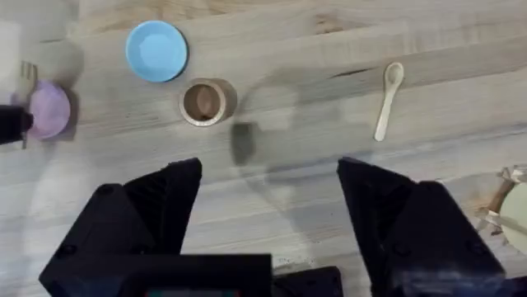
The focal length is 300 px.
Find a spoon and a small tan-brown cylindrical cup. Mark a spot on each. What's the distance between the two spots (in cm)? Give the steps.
Spoon: pixel (394, 73), depth ≈ 41.8 cm
Small tan-brown cylindrical cup: pixel (209, 97), depth ≈ 38.0 cm
Gap in the image plane ≈ 25.2 cm
Depth gap = 41.8 - 38.0 = 3.8 cm
Distance = √(gap in the image plane² + depth gap²) = √(25.2² + 3.8²) = 25.5 cm
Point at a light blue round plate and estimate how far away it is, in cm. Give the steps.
Location: (156, 44)
Edges: (126, 51), (188, 51)
Size in the image = 188 - 126 = 62 px
Real size ≈ 8.1 cm
Depth = focal length × real size / size in the image = 300 × 8.1 / 62 = 39.2 cm
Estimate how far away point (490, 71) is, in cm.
42.7
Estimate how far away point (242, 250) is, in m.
0.444
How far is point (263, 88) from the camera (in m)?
0.417
